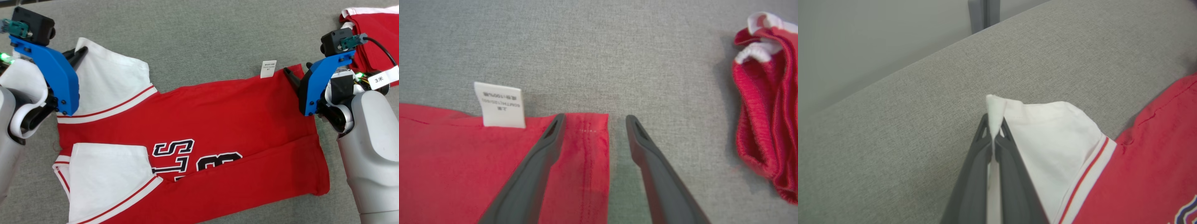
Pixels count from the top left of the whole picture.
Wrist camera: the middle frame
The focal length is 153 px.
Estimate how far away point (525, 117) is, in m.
0.115
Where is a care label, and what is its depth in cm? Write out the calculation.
Pixel: (500, 105)
Endpoints: (479, 103), (523, 106)
Size in pixels = √((523 - 479)² + (106 - 103)²) = 44 px
Real size ≈ 2.5 cm
Depth = focal length × real size / size in pixels = 153 × 2.5 / 44 = 8.7 cm
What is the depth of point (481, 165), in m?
0.107
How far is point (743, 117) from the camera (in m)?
0.116
